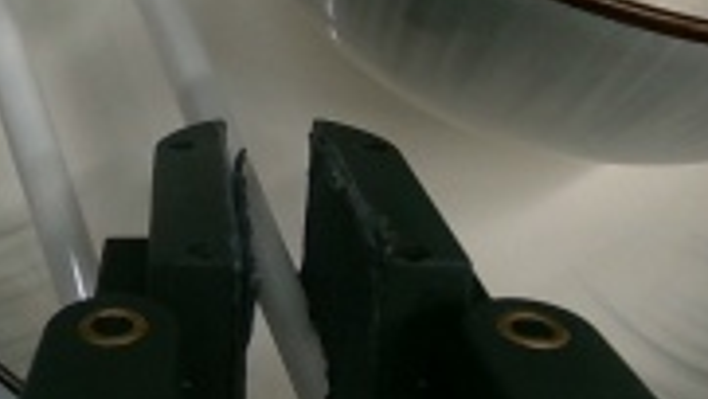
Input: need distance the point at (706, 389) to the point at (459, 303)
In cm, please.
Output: ~6.6 centimetres
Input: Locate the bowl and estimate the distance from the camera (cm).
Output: (623, 64), 8.7 centimetres
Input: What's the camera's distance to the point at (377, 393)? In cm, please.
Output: Around 7.5 centimetres.
